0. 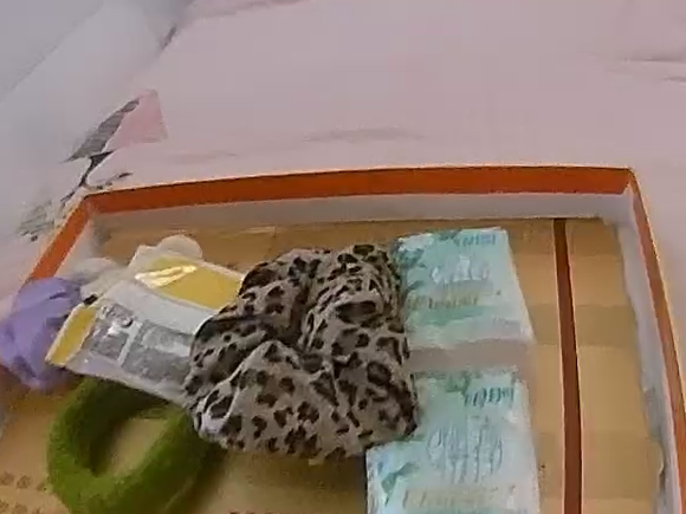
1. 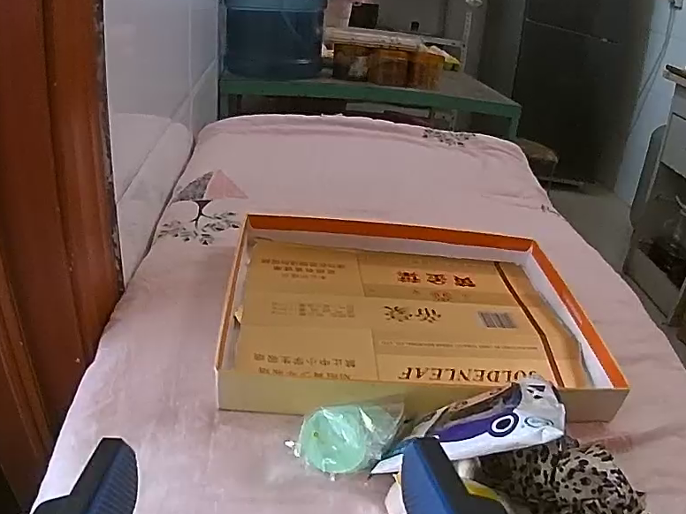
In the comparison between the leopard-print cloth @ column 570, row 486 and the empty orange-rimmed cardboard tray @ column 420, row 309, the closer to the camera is the leopard-print cloth.
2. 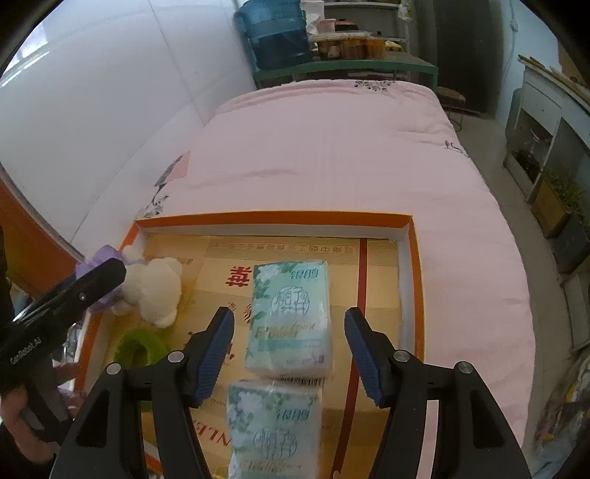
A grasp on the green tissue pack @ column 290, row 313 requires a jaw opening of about 5cm.
